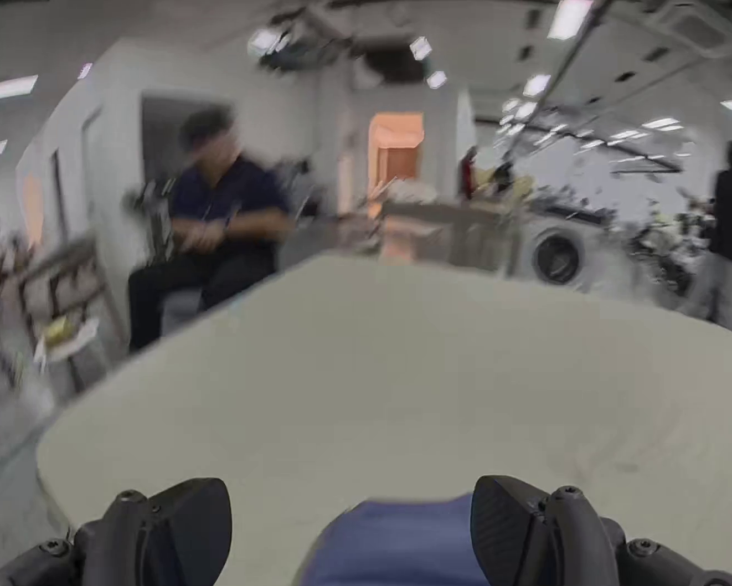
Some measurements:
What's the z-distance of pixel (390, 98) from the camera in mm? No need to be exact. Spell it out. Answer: Six thousand two hundred thirty millimetres.
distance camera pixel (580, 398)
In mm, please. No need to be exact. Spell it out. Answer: Four hundred forty-four millimetres.
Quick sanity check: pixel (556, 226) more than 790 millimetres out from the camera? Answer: Yes.
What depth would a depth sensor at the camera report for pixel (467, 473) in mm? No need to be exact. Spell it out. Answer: Three hundred twenty-seven millimetres.
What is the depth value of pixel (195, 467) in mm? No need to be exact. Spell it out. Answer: Three hundred eighteen millimetres.
